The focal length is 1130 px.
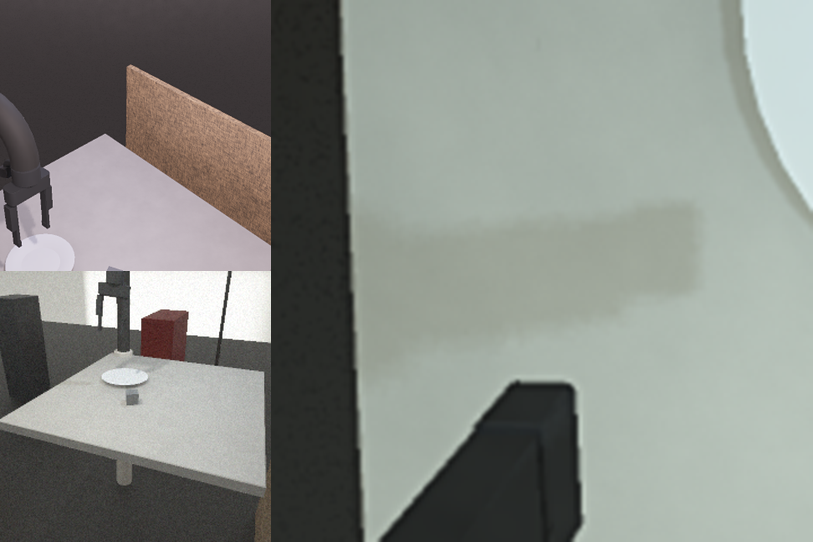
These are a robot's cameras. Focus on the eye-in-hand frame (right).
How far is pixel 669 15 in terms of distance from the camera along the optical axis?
12.45 inches

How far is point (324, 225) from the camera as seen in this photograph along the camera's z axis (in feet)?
4.351

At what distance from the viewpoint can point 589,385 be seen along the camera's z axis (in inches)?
14.22

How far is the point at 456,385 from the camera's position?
37.9 centimetres
